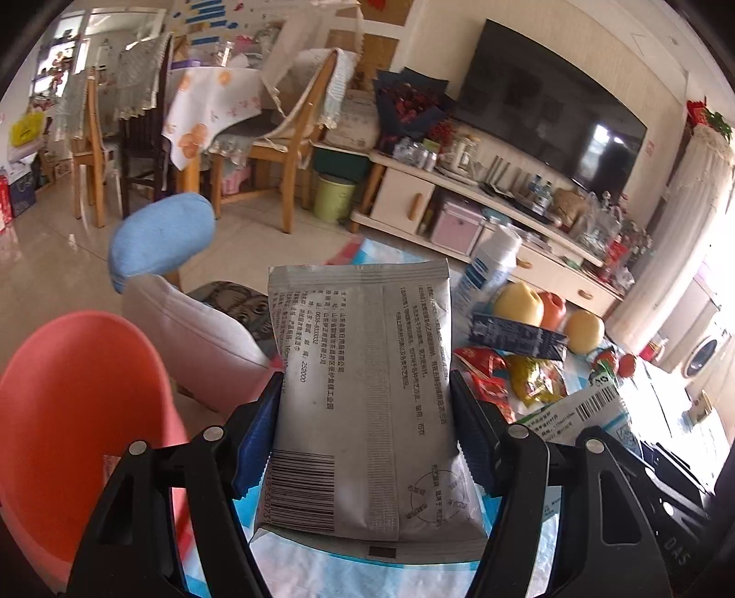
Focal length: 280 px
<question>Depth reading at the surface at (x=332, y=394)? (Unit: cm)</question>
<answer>9.9</answer>
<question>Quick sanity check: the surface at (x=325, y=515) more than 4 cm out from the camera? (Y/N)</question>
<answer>Y</answer>
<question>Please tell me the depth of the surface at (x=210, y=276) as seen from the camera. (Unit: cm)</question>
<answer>97.0</answer>
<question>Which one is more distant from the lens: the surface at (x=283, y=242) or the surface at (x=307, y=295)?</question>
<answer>surface at (x=283, y=242)</answer>
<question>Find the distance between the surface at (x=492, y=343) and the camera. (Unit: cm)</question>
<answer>30.4</answer>
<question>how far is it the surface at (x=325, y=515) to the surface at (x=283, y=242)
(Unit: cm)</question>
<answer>129.7</answer>
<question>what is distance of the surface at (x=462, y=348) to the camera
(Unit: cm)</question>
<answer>30.4</answer>
